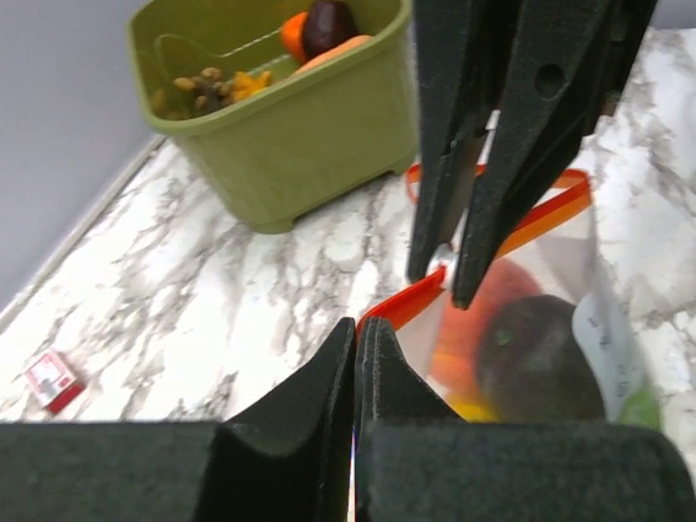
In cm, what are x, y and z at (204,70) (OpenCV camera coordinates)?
(-20.4, -27.2, 77.5)

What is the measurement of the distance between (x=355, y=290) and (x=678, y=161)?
33.9cm

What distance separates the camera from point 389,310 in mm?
160

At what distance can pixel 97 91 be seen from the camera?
756 mm

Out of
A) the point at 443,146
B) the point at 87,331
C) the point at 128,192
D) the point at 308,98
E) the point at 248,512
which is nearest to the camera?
the point at 248,512

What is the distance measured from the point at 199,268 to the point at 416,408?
21.56 inches

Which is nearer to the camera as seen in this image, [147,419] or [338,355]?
[338,355]

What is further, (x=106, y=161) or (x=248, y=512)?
(x=106, y=161)

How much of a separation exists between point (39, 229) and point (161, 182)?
0.160m

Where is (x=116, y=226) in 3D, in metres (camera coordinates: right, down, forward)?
(-0.297, -0.044, 0.706)

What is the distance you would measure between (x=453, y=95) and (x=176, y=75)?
68.9cm

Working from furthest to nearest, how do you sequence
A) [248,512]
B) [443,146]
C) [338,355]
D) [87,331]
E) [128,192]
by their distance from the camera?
[128,192] > [87,331] > [443,146] > [338,355] > [248,512]

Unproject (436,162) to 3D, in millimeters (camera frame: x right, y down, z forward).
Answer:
(28, -31, 165)

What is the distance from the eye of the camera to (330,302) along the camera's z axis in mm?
514

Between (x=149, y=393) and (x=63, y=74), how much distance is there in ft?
1.489

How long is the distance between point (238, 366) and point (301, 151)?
0.212 m

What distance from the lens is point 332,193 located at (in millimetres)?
575

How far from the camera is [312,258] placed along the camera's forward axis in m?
0.559

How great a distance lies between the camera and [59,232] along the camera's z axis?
2.407 ft

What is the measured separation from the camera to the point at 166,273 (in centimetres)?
61.4

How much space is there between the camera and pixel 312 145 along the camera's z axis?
51.8 centimetres

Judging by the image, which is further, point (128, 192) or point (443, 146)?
point (128, 192)

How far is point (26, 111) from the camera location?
0.677m
